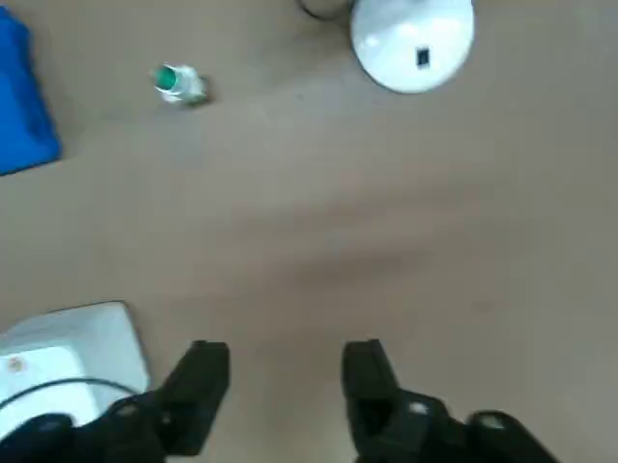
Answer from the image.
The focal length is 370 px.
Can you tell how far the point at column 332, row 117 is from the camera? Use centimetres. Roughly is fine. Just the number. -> 46
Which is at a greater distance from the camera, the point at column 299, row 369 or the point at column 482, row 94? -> point at column 299, row 369
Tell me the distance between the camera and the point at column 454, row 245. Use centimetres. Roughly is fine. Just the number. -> 50
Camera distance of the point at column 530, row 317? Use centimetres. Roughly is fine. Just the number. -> 52
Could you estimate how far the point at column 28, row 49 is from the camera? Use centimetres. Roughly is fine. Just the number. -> 44
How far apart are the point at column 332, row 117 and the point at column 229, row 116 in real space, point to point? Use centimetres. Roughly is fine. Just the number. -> 13
